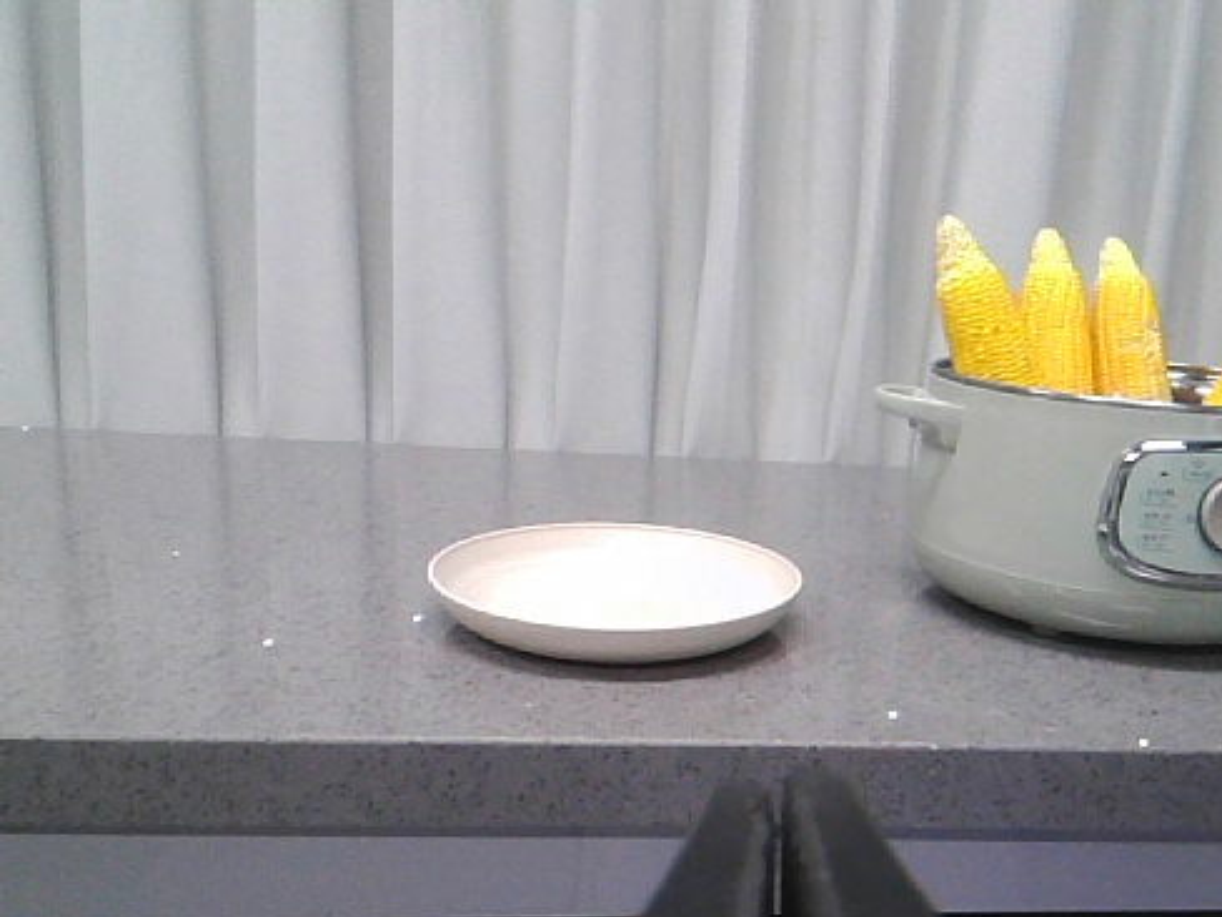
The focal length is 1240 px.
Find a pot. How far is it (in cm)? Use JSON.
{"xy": [1178, 519], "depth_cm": 61.4}
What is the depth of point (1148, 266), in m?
1.12
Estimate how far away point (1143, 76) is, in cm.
109.2
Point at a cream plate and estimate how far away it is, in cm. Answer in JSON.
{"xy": [569, 590], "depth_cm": 68.3}
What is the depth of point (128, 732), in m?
0.49
